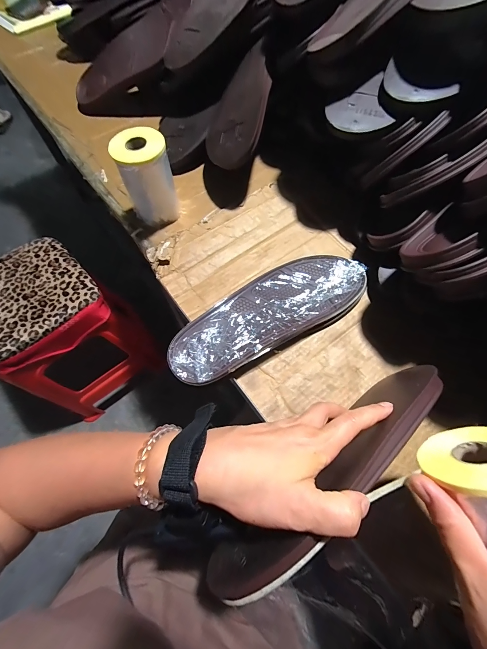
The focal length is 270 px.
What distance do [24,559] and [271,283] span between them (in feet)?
3.823

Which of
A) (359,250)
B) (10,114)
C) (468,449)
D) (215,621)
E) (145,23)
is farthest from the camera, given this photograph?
(10,114)

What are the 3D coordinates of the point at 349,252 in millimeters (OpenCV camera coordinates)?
(160, -108, 412)

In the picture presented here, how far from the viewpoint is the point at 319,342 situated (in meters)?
0.350

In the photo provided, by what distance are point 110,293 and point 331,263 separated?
0.845 meters

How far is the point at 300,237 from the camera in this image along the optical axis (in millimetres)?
422

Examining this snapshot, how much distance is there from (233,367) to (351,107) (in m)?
0.337

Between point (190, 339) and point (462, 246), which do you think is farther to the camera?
point (190, 339)

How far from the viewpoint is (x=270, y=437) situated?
20.8cm

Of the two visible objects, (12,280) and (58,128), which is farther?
(12,280)

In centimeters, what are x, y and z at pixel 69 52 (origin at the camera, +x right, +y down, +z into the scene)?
(-40.0, -62.5, 63.0)

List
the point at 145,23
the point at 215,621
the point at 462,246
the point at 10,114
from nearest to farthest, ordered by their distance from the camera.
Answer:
the point at 462,246 < the point at 215,621 < the point at 145,23 < the point at 10,114

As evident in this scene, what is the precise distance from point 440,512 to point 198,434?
6.38 inches

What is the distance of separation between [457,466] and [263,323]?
0.212 metres

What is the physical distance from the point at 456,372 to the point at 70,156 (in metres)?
0.683

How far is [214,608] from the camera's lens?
0.285 m

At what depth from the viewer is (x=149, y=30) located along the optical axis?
469 mm

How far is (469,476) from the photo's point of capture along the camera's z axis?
17.0 centimetres

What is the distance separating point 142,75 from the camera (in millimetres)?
487

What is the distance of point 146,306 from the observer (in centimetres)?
107.5

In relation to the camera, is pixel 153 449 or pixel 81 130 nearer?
pixel 153 449

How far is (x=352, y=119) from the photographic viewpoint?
32.1 cm

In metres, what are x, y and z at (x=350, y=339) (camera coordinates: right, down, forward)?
(0.137, 0.019, 0.352)
